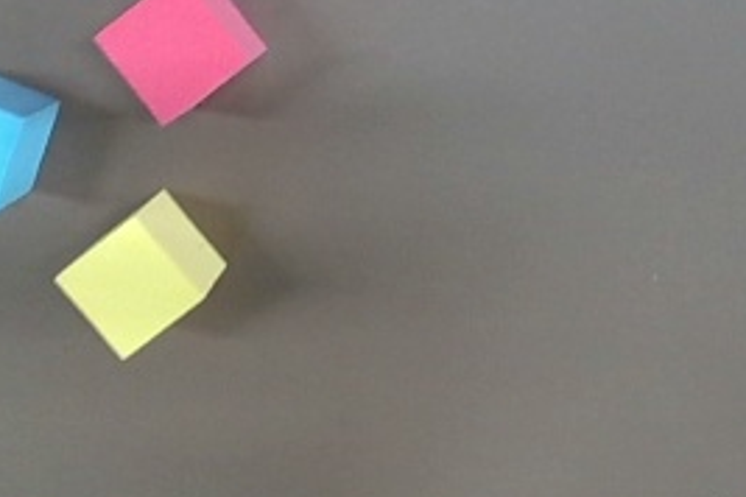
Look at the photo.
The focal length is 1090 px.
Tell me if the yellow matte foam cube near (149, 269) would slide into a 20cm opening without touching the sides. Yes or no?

Yes

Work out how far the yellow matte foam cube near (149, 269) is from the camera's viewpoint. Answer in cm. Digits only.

59.5

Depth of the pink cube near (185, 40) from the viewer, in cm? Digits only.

57.3

